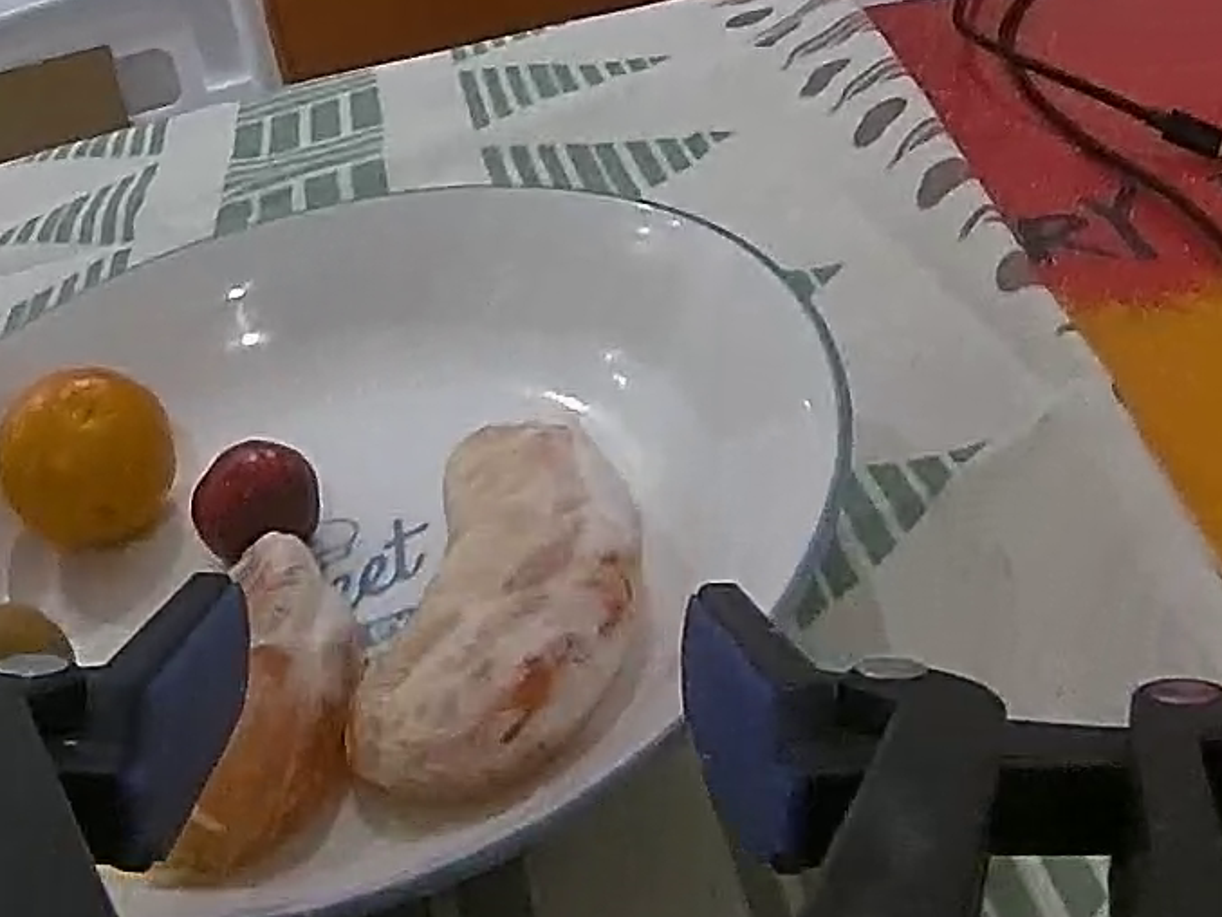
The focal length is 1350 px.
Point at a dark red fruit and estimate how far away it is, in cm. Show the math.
Pixel: (262, 490)
Endpoints: (191, 518), (315, 477)
Apparent span = sqrt((315 - 191)^2 + (518 - 477)^2) = 131 px
Physical span: about 2.6 cm
Distance = focal length * physical span / apparent span = 1350 * 2.6 / 131 = 26.8 cm
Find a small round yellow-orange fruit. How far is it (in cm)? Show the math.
Pixel: (82, 448)
Endpoints: (73, 371), (98, 548)
Apparent span = sqrt((98 - 73)^2 + (548 - 371)^2) = 179 px
Physical span: about 3.8 cm
Distance = focal length * physical span / apparent span = 1350 * 3.8 / 179 = 28.7 cm
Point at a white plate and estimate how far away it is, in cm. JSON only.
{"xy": [363, 334], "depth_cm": 31.4}
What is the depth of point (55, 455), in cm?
27.4
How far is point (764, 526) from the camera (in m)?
0.208
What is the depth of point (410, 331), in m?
0.311
